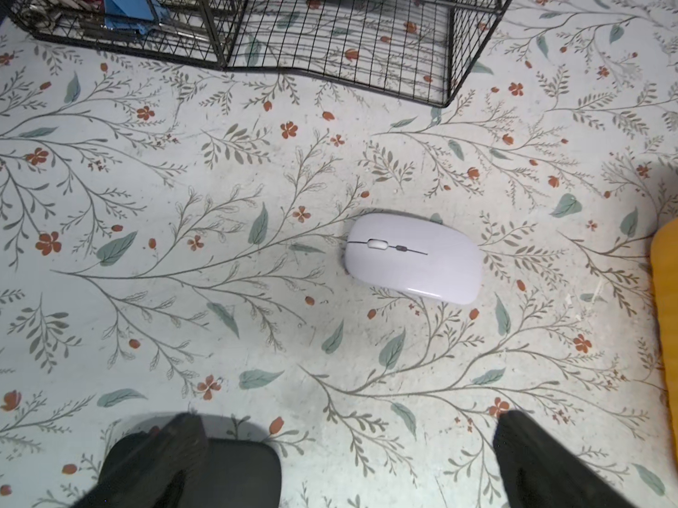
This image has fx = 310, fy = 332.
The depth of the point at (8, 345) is 22.3cm.
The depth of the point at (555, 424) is 22.7cm.
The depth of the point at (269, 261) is 25.0cm.
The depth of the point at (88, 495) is 6.7cm.
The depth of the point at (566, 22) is 34.0cm.
